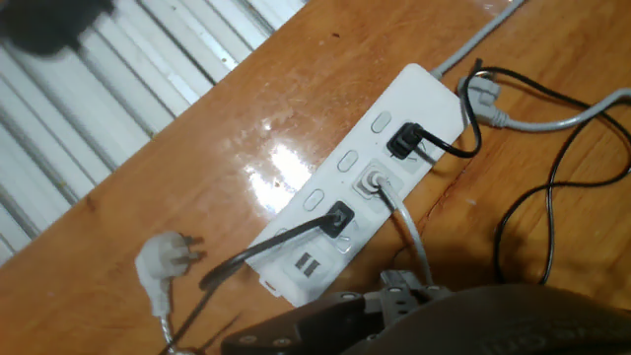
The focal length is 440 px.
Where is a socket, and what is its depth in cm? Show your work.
Location: (299, 267)
Opposite edges: (325, 161), (389, 216)
Span in the image = sqrt((389 - 325)^2 + (216 - 161)^2) = 84 px
Physical span ≈ 6.8 cm
Distance = focal length * physical span / span in the image = 440 * 6.8 / 84 = 35.6 cm
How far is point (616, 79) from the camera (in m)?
0.399
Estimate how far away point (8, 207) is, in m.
0.387
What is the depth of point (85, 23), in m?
0.402
